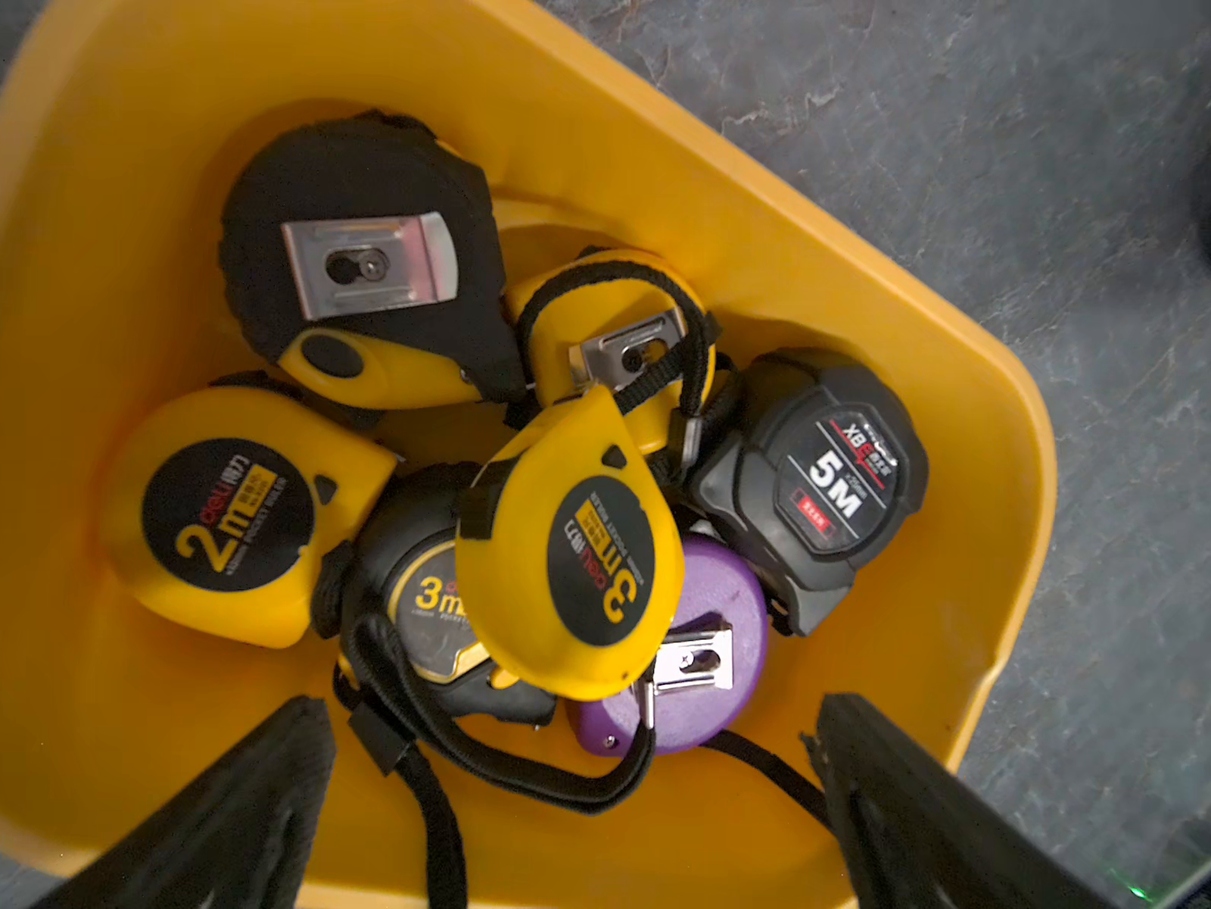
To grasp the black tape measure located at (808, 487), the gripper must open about 6.0 cm.
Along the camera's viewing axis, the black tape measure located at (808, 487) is 15.1 cm out.
